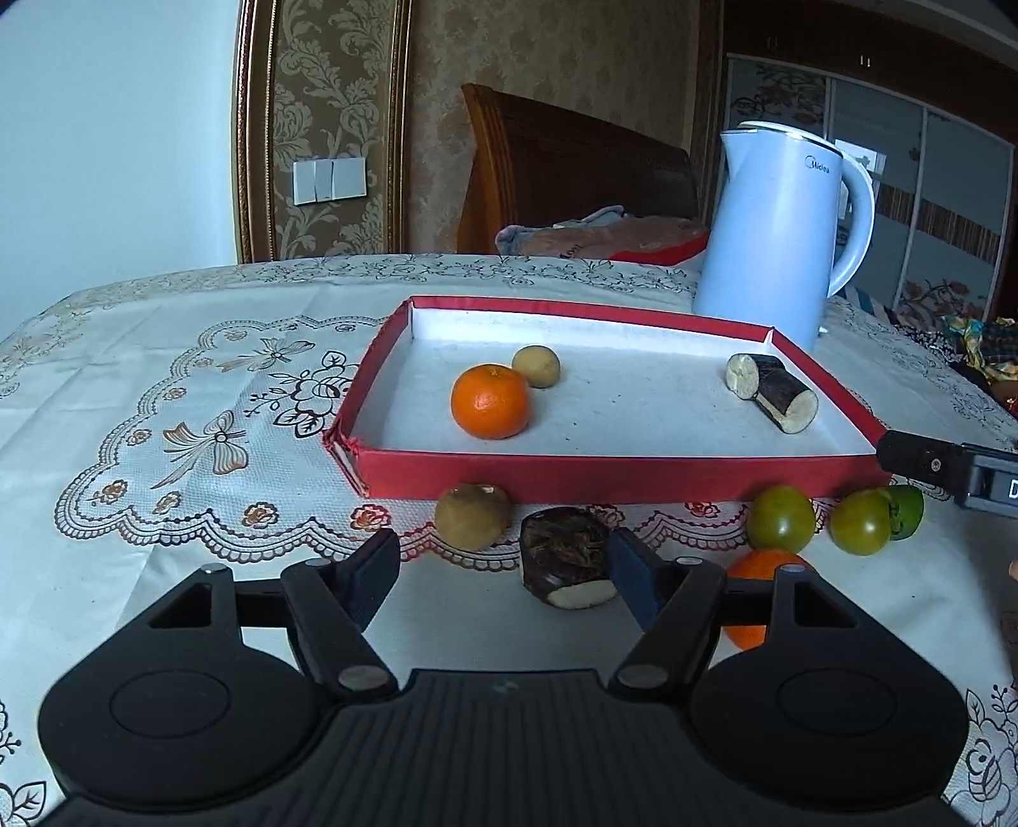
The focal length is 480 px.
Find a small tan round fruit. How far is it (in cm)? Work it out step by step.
Position in the image: (471, 515)
Edge pixels: (435, 515), (510, 520)
Size in pixels = √((510 − 435)² + (520 − 515)²) = 75 px
True size ≈ 3.0 cm
Depth = focal length × true size ÷ size in pixels = 480 × 3.0 ÷ 75 = 19.2 cm
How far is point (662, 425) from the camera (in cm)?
28.2
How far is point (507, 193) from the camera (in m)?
1.157
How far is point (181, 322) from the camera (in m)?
0.388
